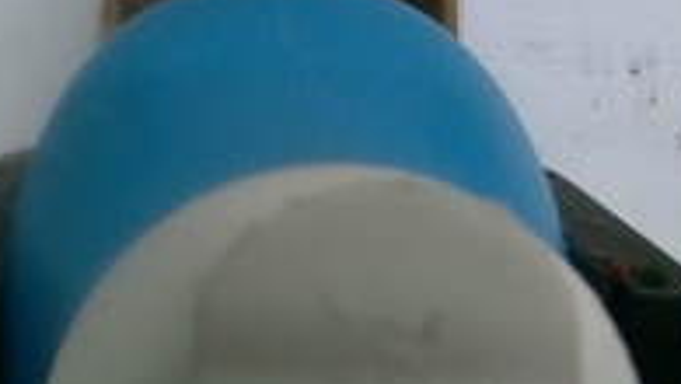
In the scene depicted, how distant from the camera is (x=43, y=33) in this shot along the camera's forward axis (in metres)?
0.33

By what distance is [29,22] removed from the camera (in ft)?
1.07

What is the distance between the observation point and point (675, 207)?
0.37m

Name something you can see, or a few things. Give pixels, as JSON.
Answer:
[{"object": "bottle", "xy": [284, 109]}]

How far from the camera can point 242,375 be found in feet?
0.18

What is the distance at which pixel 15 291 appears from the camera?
0.244 feet
